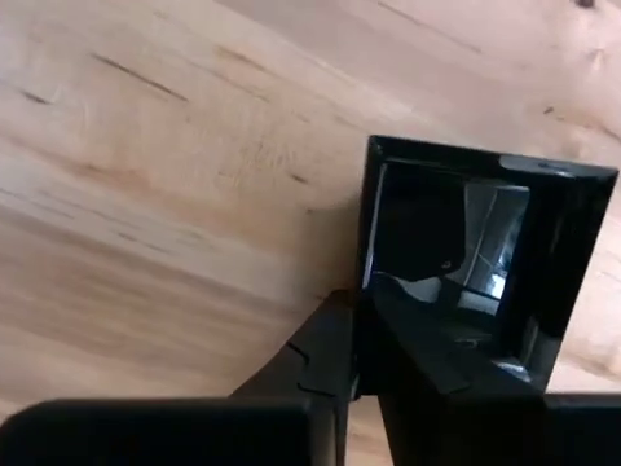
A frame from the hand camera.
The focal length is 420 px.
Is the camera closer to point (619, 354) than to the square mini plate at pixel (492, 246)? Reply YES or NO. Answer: NO.
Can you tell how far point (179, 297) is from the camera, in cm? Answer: 10.4 centimetres.
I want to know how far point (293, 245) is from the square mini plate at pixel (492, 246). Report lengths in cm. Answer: 4.8 centimetres.
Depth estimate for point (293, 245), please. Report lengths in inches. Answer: 4.1 inches.
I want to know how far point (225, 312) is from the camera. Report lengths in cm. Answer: 10.7 centimetres.
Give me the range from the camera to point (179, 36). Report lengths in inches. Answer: 3.5 inches.
